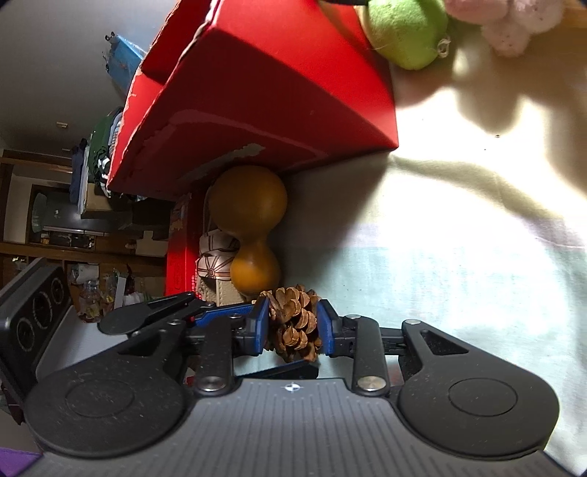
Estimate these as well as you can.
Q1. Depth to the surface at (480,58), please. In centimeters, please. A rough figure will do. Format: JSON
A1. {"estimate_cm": 11}

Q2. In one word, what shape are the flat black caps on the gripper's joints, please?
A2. Round

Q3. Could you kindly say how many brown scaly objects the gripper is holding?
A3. The gripper is holding one brown scaly object.

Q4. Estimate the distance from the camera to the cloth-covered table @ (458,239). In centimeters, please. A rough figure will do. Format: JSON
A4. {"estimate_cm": 12}

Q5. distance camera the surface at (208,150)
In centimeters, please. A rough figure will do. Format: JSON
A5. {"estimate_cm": 17}

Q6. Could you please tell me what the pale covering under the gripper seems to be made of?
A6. It seems to be made of fabric.

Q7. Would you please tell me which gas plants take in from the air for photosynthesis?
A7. Plants take in carbon dioxide for photosynthesis.

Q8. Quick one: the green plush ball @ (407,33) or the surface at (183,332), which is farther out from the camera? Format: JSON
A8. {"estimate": "green plush ball @ (407,33)"}

